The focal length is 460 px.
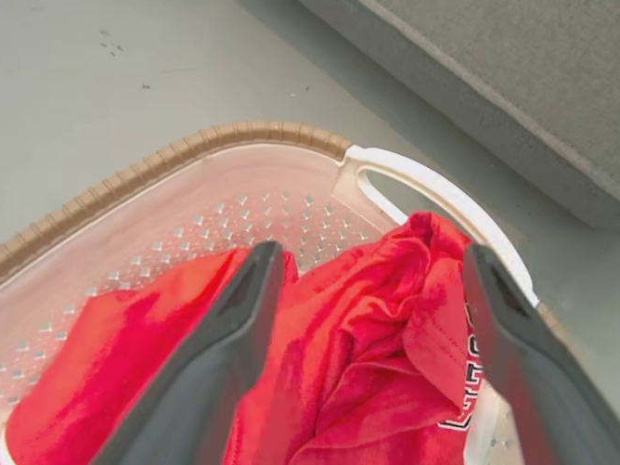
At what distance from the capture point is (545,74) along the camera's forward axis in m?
0.255

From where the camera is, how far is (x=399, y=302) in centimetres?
19.8

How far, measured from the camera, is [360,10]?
33.8 centimetres

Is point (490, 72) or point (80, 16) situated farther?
point (80, 16)

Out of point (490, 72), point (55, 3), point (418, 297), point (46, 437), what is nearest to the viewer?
point (418, 297)

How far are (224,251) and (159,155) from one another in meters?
0.084

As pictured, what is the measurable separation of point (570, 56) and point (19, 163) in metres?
0.398

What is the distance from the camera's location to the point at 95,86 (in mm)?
412

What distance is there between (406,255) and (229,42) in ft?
1.108

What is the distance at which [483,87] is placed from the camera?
296mm

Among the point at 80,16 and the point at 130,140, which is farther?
the point at 80,16

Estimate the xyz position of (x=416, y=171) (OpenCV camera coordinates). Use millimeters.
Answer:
(48, -27, 198)

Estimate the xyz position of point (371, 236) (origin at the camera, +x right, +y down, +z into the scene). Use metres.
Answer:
(0.035, 0.002, 0.252)

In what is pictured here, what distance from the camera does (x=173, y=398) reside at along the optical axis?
70 millimetres

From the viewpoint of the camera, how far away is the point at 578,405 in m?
0.063

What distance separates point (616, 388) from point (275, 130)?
0.335m

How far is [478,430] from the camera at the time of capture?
23.6cm

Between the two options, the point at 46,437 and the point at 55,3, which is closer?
the point at 46,437

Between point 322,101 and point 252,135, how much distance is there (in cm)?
22.1

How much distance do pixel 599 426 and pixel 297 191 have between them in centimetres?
20.6

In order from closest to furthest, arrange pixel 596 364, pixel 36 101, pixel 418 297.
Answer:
pixel 418 297
pixel 596 364
pixel 36 101

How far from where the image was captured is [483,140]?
34.8 centimetres

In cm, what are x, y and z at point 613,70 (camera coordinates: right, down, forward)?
(16.2, -8.7, 22.3)
